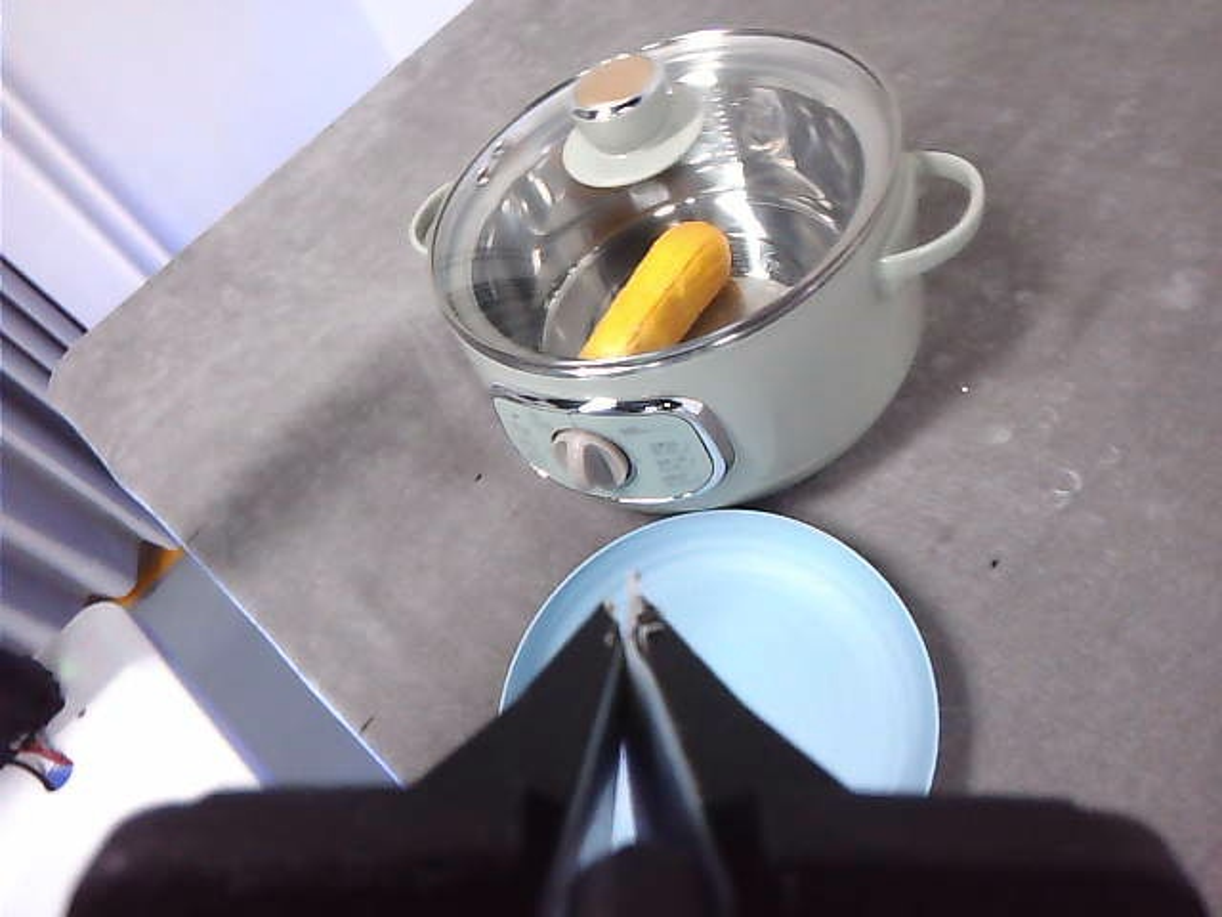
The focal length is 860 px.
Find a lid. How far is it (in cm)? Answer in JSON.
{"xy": [760, 134], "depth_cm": 48.5}
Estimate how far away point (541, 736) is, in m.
0.089
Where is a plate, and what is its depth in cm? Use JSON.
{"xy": [783, 610], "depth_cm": 41.7}
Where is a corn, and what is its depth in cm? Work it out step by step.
Pixel: (680, 272)
Edge pixels: (631, 279), (692, 325)
Span in the image = sqrt((692 - 631)^2 + (325 - 279)^2) = 76 px
Physical span ≈ 4.2 cm
Depth = focal length * physical span / span in the image = 860 * 4.2 / 76 = 47.5 cm
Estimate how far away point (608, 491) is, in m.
0.427
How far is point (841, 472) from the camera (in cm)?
45.8
